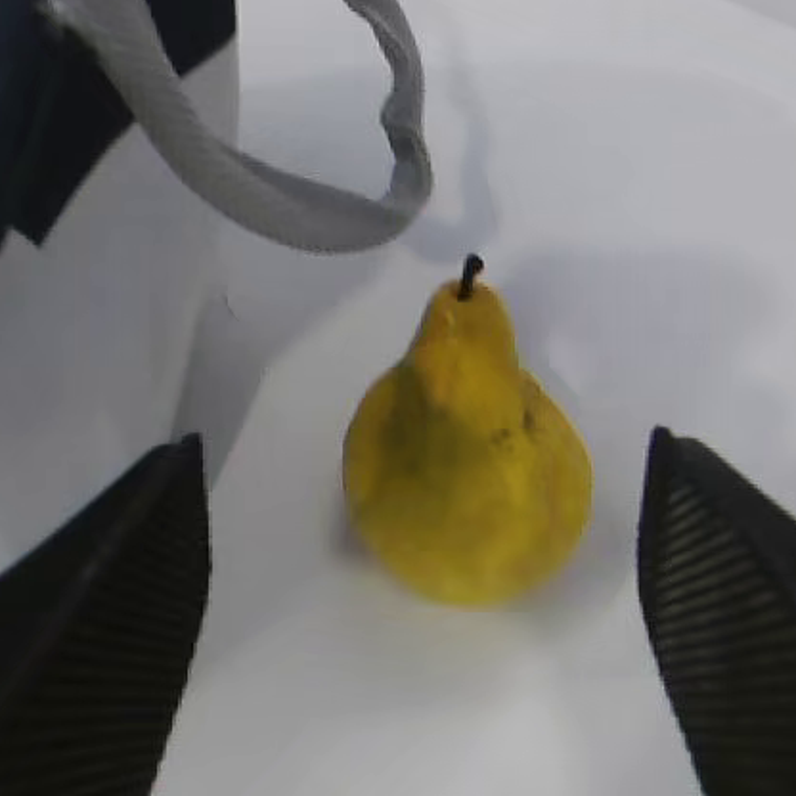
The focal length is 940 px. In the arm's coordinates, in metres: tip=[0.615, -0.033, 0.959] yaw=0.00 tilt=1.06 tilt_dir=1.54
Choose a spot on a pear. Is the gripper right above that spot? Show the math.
Pear: at (465, 462)
Where the gripper would land: (372, 757)
Gap right in the picture ≈ 0.020 m
Gap up in the picture ≈ 0.058 m
Picture right, in the arm's axes = (cos(yaw), sin(yaw)) = (cos(0.00), sin(0.00)) = (1.000, 0.000)
Picture up, in the arm's axes = (-sin(yaw), cos(yaw)) = (0.000, 1.000)
Move = gap right × picture right + gap up × picture up = 0.020 × (1.000, 0.000) + 0.058 × (0.000, 1.000) = (0.020, 0.058) m
Goal = tip + move = (0.615, -0.033) + (0.020, 0.058) = (0.635, 0.025) m
Length of the move = √(0.020² + 0.058²) = 0.061 m
Lined up (within 0.02 m)? 0.061 ≥ 0.02, so no
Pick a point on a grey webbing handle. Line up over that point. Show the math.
Grey webbing handle: at (328, 219)
Where the gripper would land: (372, 757)
Gap right in the picture ≈ -0.016 m
Gap up in the picture ≈ 0.084 m
Picture right, in the arm's axes = (cos(yaw), sin(yaw)) = (cos(0.00), sin(0.00)) = (1.000, 0.000)
Picture up, in the arm's axes = (-sin(yaw), cos(yaw)) = (0.000, 1.000)
Move = gap right × picture right + gap up × picture up = -0.016 × (1.000, 0.000) + 0.084 × (0.000, 1.000) = (-0.016, 0.084) m
Goal = tip + move = (0.615, -0.033) + (-0.016, 0.084) = (0.599, 0.051) m
Length of the move = √((-0.016)² + 0.084²) = 0.086 m
Lined up already (within 0.02 m)? 0.086 ≥ 0.02, so no
